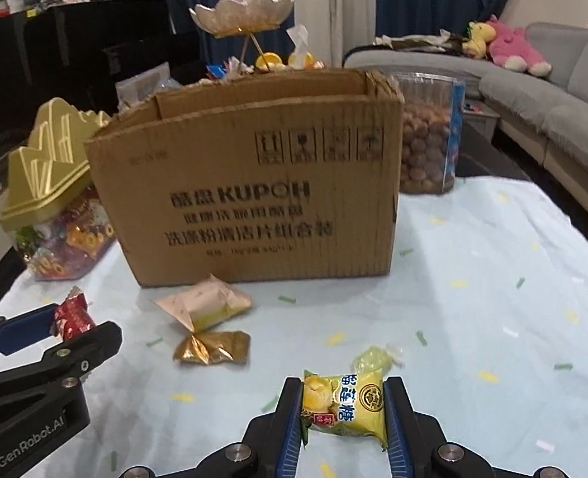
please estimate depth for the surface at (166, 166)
Its depth is about 231 mm.
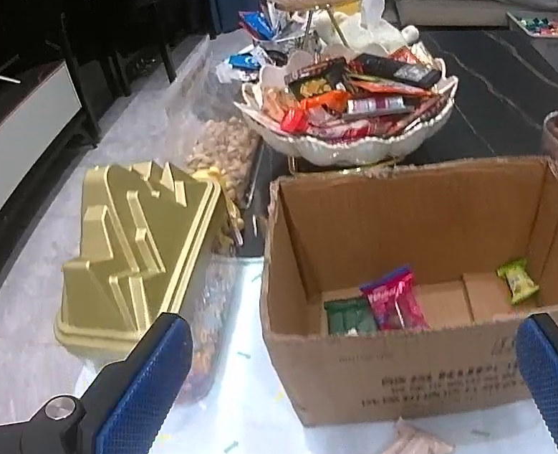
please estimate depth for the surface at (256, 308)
Its depth is about 451 mm.
